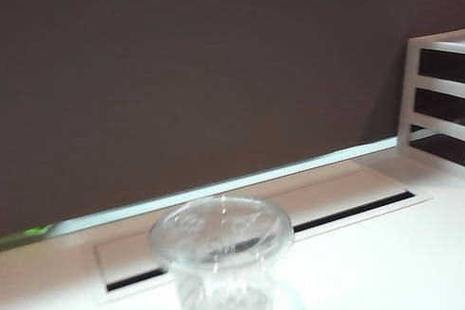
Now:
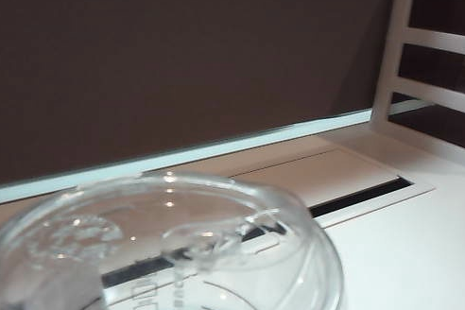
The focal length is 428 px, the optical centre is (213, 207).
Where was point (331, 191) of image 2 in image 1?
[351, 202]
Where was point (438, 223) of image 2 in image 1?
[425, 224]
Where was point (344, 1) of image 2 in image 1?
[362, 62]
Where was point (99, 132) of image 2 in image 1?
[190, 168]
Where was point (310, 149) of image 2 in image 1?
[343, 171]
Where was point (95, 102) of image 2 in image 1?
[187, 150]
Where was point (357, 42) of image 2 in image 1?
[377, 88]
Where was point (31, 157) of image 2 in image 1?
[149, 186]
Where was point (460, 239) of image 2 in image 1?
[437, 234]
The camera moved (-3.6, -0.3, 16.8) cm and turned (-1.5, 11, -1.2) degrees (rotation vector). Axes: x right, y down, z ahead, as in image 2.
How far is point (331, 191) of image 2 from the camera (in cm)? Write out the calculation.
Match in image 1: (351, 202)
Lens distortion: small
Corrected for the turn = (351, 202) rotated by (1.5, -11, 1.2) degrees = (265, 193)
Disparity in x = 265 − 331 = -66 px
Pixels from centre = 265 − 213 = 52 px
Depth = (focal length × move right − pixels from centre × move ahead) ÷ disparity = (428 × (-3.6) − 52 × 16.8) ÷ (-66) = (-1540.8 − 873.6) ÷ (-66) = -2414.4 ÷ (-66) = 36.6 cm
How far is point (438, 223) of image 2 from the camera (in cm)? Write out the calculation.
Match in image 1: (425, 224)
Lens distortion: small
Corrected for the turn = (425, 224) rotated by (1.5, -11, 1.2) degrees = (330, 215)
Disparity in x = 330 − 438 = -108 px
Pixels from centre = 330 − 213 = 117 px
Depth = (focal length × move right − pixels from centre × move ahead) ÷ disparity = (428 × (-3.6) − 117 × 16.8) ÷ (-108) = (-1540.8 − 1965.6) ÷ (-108) = -3506.4 ÷ (-108) = 32.5 cm
